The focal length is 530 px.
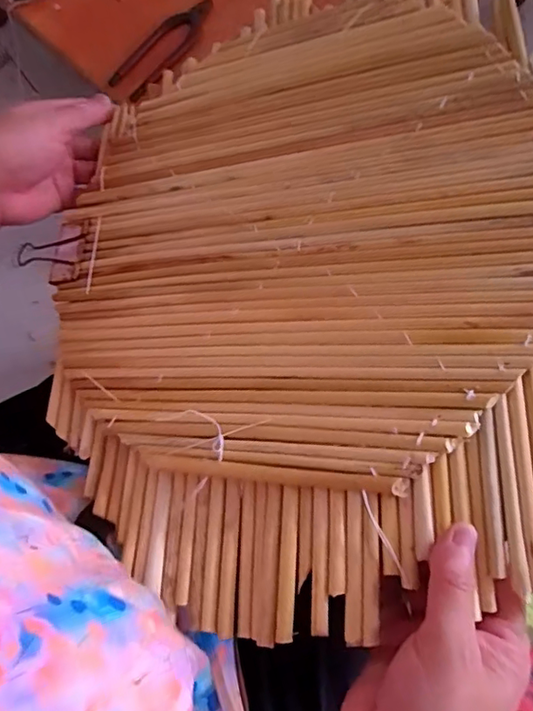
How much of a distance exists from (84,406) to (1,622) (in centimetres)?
18.5

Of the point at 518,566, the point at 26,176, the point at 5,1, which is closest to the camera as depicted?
the point at 518,566

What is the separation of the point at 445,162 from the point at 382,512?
0.661 feet

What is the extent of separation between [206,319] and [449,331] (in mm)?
149

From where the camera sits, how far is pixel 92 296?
387 millimetres

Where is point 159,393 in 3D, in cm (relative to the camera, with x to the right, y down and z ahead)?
(-6.5, 2.4, 33.5)

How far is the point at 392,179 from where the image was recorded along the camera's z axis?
12.34 inches

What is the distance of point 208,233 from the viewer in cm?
36.2

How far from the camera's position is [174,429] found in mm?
320

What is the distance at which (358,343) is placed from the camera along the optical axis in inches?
11.50

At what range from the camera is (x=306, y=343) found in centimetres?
30.6

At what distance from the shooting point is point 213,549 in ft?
0.976

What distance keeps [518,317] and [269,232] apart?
160 mm

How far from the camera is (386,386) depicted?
0.914 feet

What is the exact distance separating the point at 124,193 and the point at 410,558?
0.324m

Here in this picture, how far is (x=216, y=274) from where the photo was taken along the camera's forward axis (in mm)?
346

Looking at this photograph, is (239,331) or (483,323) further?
(239,331)

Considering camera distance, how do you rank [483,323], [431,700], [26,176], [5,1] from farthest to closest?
[5,1], [26,176], [483,323], [431,700]

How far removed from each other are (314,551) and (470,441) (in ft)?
0.319

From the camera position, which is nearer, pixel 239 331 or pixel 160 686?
pixel 160 686

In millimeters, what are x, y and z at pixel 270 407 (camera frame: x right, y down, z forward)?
(4, 30, 301)

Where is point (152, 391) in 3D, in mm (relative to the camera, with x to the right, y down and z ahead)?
(-70, 22, 338)

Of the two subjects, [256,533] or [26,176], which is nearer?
[256,533]
